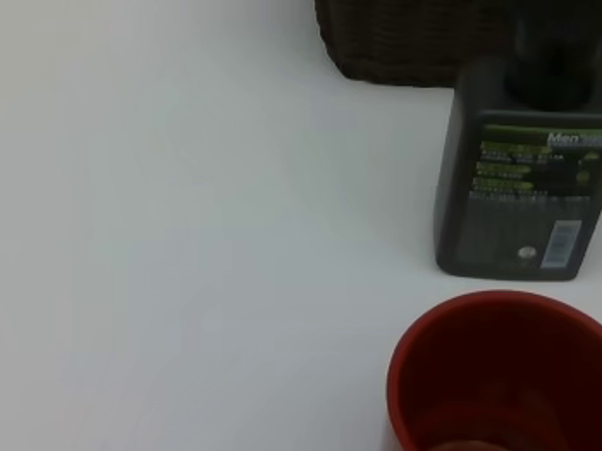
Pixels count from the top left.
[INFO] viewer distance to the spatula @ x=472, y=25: not in frame
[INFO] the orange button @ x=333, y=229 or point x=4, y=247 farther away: not found
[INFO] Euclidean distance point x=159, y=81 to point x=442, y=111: 144 millimetres
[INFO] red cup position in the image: x=516, y=446
